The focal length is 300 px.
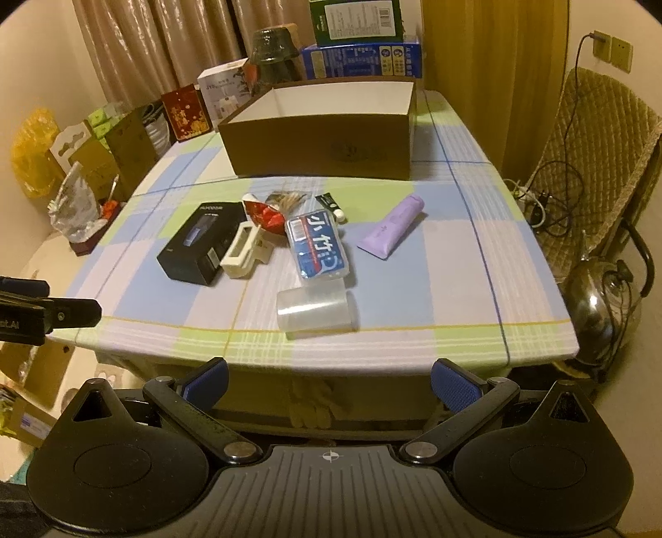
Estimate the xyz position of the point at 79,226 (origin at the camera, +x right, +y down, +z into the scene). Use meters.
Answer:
(-1.078, -0.259, 0.991)

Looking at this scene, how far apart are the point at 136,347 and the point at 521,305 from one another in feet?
1.527

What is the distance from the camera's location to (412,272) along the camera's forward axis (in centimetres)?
35.2

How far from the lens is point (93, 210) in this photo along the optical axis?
1.035 m

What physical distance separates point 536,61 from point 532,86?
0.309 ft

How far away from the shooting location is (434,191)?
1.473ft

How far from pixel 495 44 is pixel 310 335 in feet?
3.150

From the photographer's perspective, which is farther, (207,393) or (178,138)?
(178,138)

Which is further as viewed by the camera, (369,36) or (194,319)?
(369,36)

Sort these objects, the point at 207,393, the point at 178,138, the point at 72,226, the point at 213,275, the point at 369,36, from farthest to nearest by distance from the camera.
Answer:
1. the point at 72,226
2. the point at 178,138
3. the point at 369,36
4. the point at 213,275
5. the point at 207,393

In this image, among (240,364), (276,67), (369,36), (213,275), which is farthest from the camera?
(276,67)

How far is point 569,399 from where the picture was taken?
0.212ft

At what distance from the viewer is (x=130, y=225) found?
532mm

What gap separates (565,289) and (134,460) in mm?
765

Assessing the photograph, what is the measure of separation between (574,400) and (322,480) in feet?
0.236

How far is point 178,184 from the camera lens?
0.599 metres

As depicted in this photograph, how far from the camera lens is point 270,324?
13.14 inches

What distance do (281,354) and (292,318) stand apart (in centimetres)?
4.0

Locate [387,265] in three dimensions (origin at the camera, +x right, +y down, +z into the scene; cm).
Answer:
(6.8, -2.6, 36.5)

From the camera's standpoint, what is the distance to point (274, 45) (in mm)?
547

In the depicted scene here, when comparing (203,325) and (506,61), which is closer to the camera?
(203,325)

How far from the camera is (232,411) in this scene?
69.6 centimetres

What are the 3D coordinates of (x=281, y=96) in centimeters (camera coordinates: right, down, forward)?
(-11.5, -45.3, 63.2)
